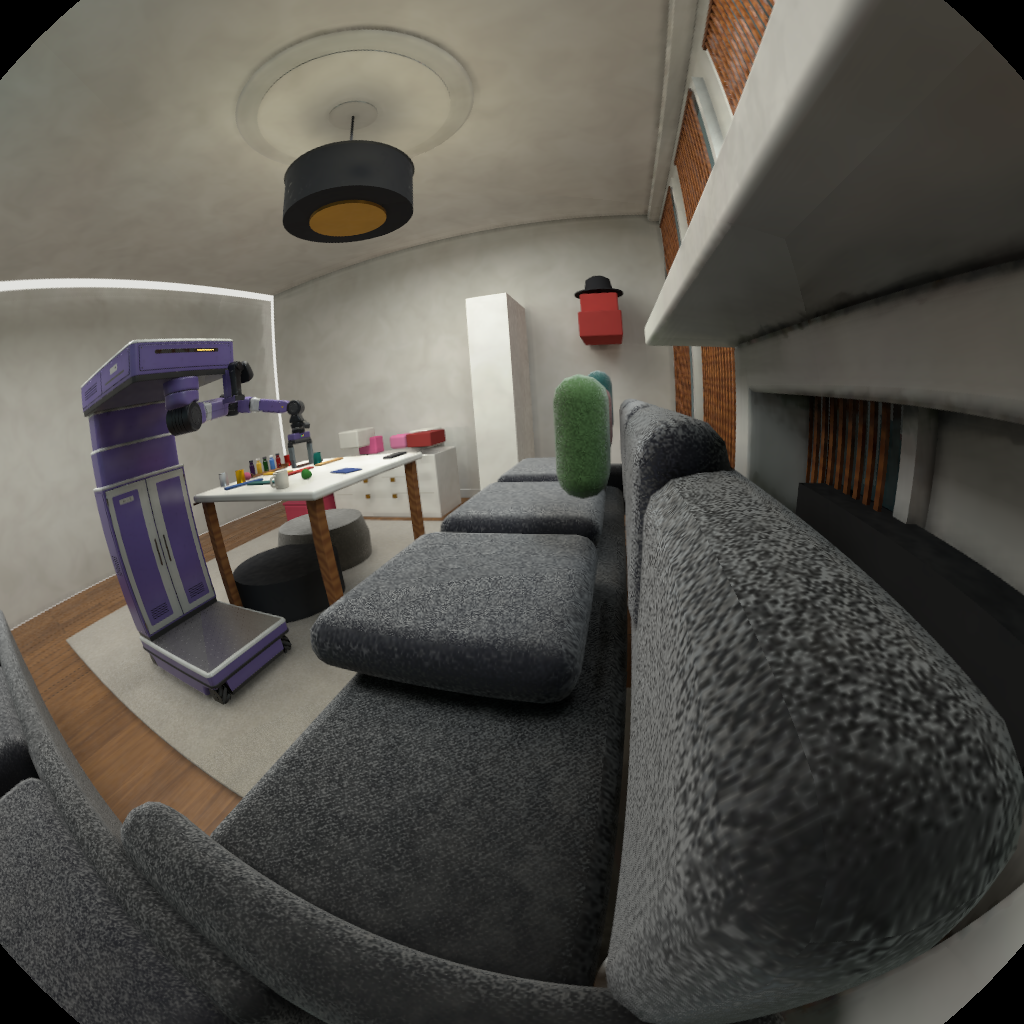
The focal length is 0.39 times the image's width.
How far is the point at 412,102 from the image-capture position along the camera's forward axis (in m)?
1.34

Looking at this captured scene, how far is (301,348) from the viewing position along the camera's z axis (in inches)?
173.44

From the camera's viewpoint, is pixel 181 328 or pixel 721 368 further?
pixel 181 328

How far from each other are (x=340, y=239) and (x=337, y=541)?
6.238ft

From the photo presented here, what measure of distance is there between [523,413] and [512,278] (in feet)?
4.78

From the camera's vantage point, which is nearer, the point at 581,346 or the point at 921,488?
the point at 921,488

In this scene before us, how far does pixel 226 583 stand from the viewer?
70.72 inches

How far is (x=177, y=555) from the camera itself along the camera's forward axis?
5.016 ft

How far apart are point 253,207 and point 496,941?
394.5 centimetres

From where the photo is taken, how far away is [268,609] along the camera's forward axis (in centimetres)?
185.5

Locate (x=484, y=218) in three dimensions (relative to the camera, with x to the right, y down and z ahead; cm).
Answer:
(-26.7, -284.9, 319.9)

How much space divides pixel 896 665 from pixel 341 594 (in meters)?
1.77

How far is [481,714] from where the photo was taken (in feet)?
2.23

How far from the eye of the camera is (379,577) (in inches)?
37.06

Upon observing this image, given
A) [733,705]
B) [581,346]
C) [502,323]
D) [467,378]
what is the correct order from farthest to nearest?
[467,378], [581,346], [502,323], [733,705]

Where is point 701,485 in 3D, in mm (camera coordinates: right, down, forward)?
(217, -30, 427)

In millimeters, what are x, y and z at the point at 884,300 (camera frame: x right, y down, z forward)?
(426, -242, 274)

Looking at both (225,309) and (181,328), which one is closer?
(181,328)

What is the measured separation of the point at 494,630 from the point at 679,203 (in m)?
2.84

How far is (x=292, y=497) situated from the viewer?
1.44 meters

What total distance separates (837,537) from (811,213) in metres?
0.63

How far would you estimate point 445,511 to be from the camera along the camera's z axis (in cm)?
379.6

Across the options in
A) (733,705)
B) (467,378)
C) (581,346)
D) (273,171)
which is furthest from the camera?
(467,378)
